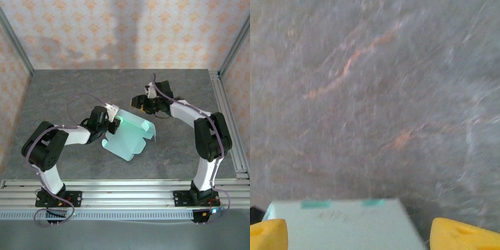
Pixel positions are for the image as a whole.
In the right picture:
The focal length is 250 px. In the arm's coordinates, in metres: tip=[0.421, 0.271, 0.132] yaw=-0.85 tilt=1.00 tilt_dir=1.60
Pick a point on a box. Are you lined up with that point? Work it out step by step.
Box: pixel (350, 247)
Going straight down, the gripper lands at: (488, 200)
Offset right in the image ≈ -0.040 m
Offset up in the image ≈ -0.022 m
Image right, in the arm's axes = (cos(yaw), sin(yaw)) = (cos(-0.85), sin(-0.85)) = (0.660, -0.751)
Image up, in the arm's axes = (-sin(yaw), cos(yaw)) = (0.751, 0.660)
Move = offset right * image right + offset up * image up = -0.040 * (0.660, -0.751) + (-0.022) * (0.751, 0.660) = (-0.043, 0.016) m
Goal = tip + move = (0.421, 0.271) + (-0.043, 0.016) = (0.378, 0.287) m
Distance to move = sqrt((-0.043)^2 + 0.016^2) = 0.046 m
Lined up (within 0.02 m)? 0.046 >= 0.02, so no
